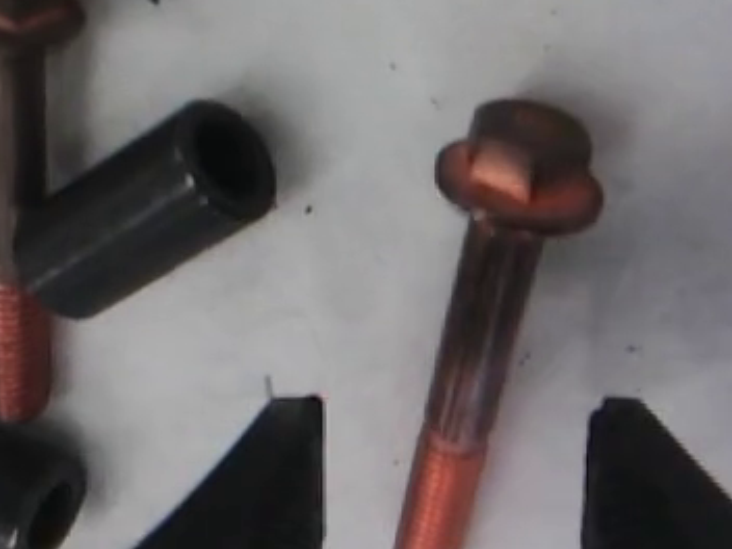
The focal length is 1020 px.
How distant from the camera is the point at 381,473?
0.513 feet

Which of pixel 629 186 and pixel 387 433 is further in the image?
pixel 387 433

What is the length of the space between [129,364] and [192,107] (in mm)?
50

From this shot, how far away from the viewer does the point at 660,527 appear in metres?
0.08

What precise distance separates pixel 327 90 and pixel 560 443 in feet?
0.19

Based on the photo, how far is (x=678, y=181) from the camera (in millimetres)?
122

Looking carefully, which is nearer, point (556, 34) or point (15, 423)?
point (556, 34)

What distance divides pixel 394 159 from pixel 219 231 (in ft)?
0.08

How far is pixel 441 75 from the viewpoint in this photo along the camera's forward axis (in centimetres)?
12.8

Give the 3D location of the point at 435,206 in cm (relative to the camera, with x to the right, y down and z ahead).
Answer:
(0.9, -0.9, 13.5)

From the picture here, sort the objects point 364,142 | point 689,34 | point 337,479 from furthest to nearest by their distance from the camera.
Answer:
point 337,479 → point 364,142 → point 689,34

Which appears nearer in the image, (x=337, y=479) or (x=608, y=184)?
(x=608, y=184)

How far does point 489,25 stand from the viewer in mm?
123

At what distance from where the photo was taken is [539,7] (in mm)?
120

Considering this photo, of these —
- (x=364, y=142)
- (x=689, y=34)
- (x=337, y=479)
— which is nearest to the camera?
(x=689, y=34)

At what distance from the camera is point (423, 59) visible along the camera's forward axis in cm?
12.8

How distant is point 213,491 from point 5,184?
7.5 centimetres

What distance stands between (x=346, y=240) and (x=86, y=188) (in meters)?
0.04

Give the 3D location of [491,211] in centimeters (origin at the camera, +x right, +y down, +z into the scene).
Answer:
(1.4, -0.7, 11.4)

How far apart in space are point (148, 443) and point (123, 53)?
0.211 ft

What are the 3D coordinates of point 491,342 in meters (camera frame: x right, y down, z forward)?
(0.016, 0.008, 0.128)

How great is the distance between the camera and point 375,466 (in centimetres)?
15.6

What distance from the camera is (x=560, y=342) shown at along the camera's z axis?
0.14m
